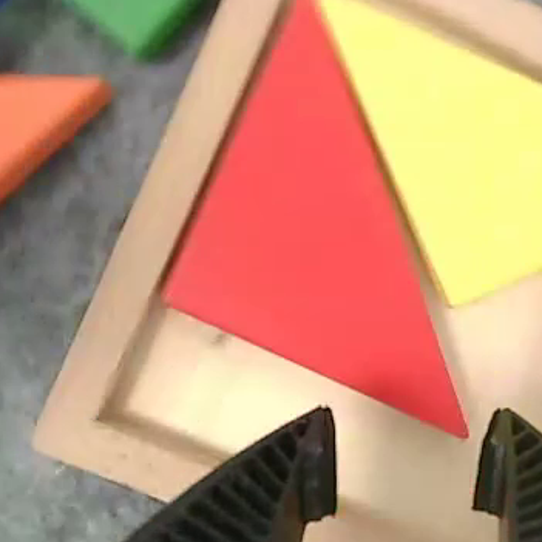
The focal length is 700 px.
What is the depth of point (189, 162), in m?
0.145
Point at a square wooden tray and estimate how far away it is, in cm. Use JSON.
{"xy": [93, 389], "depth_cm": 14.4}
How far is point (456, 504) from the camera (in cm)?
16.3
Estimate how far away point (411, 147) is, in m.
0.150
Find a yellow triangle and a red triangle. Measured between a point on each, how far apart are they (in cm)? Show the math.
Yellow triangle: at (496, 150), depth ~ 15.3 cm
Red triangle: at (309, 229), depth ~ 14.8 cm
Offset across the image ~ 4.4 cm
Depth offset = 15.3 - 14.8 = 0.5 cm
Straight-line distance = sqrt(offset across the image**2 + depth offset**2) = sqrt(4.4**2 + 0.5**2) = 4.4 cm
